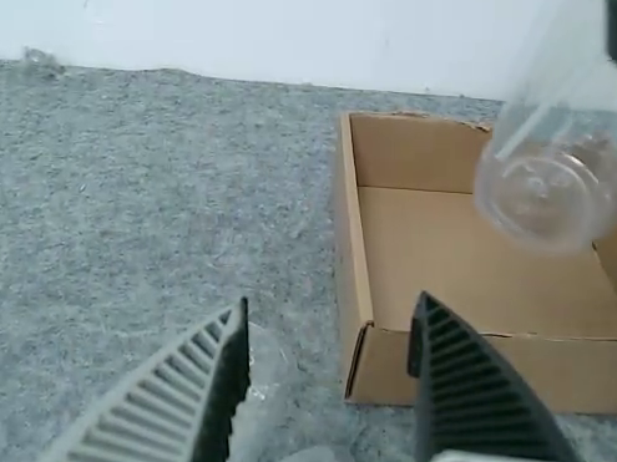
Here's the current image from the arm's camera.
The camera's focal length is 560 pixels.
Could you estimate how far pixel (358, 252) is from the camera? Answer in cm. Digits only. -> 23
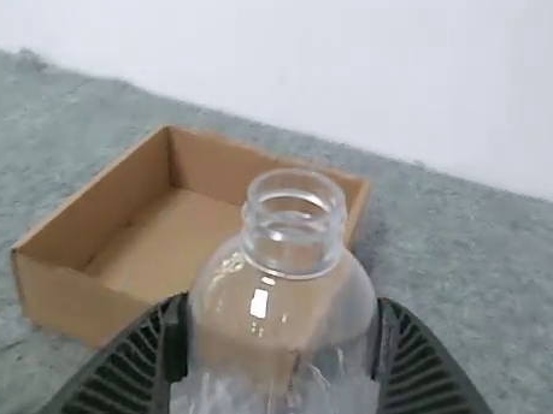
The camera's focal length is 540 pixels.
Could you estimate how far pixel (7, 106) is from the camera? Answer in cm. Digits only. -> 50
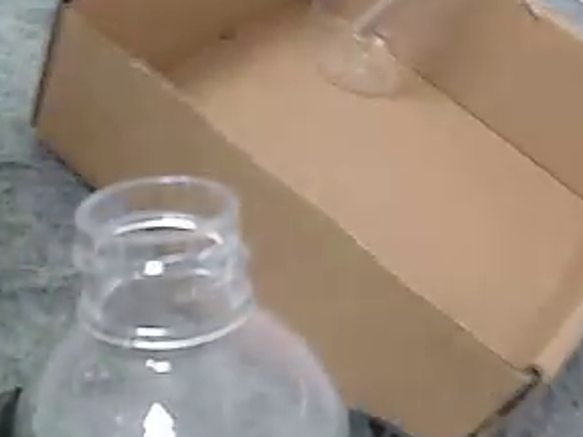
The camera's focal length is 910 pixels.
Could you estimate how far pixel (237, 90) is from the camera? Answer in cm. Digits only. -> 32
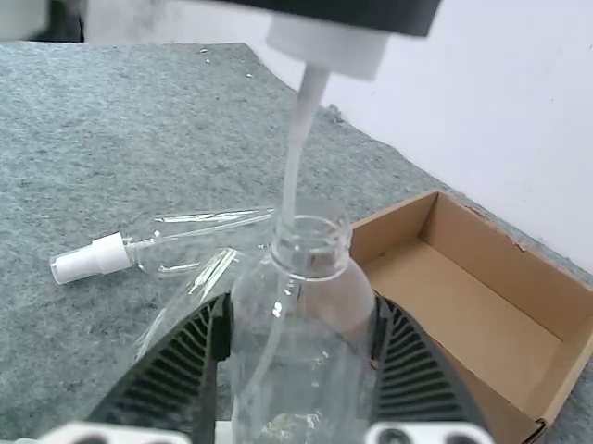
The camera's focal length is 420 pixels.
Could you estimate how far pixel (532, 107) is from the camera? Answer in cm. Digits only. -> 44
